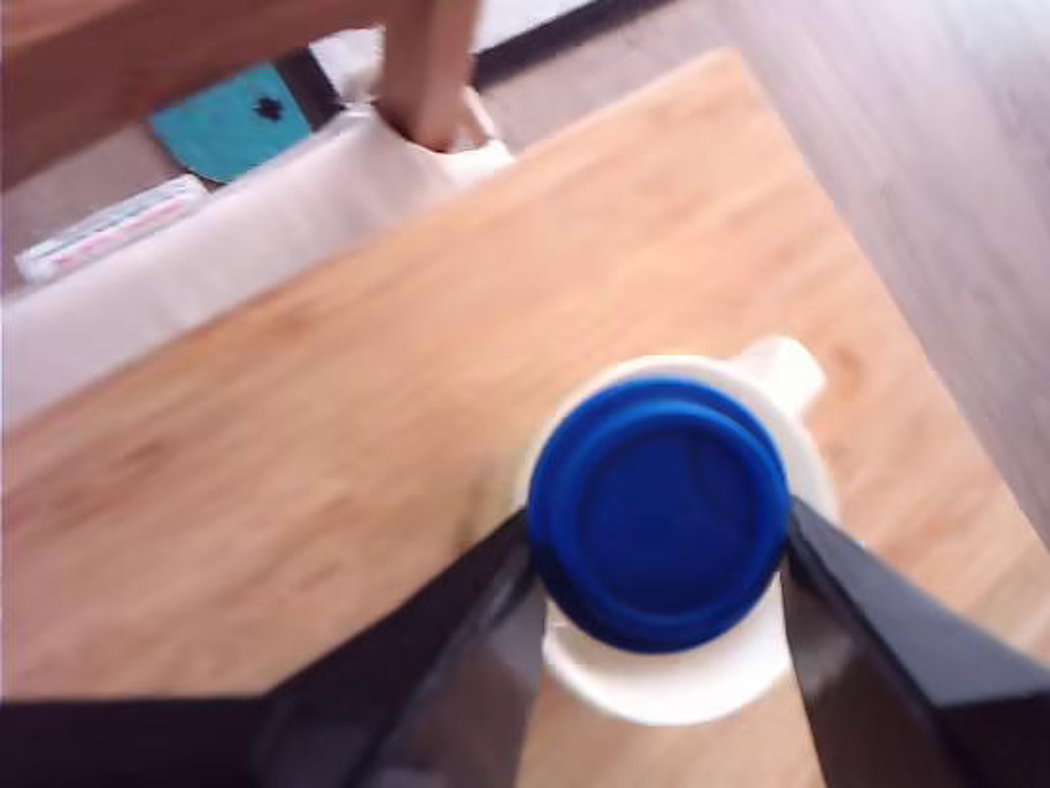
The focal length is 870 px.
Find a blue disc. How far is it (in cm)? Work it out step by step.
Position in the image: (659, 499)
Edges: (658, 379), (658, 651)
Size in the image = 651 - 379 = 272 px
Physical size ≈ 3.6 cm
Distance = focal length × physical size / size in the image = 870 × 3.6 / 272 = 11.5 cm
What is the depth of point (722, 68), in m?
0.34
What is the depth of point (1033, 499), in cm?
141.5
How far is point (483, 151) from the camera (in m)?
0.47
